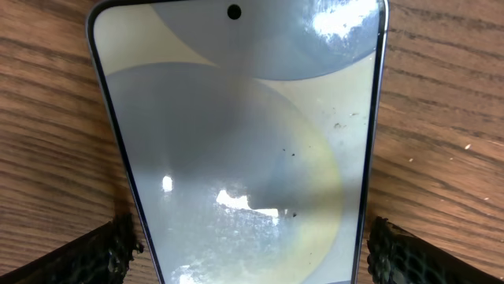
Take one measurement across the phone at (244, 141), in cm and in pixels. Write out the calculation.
True size ≈ 8.0 cm
Edge pixels: (117, 141), (372, 141)
Size in pixels = 372 - 117 = 255 px
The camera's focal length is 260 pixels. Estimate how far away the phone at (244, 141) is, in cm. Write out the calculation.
Depth = focal length · true size / size in pixels = 260 · 8.0 / 255 = 8.2 cm
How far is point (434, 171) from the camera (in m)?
0.092
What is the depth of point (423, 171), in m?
0.091
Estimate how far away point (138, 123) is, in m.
0.075
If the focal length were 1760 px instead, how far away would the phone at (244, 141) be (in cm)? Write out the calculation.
Depth = focal length · true size / size in pixels = 1760 · 8.0 / 255 = 55.2 cm
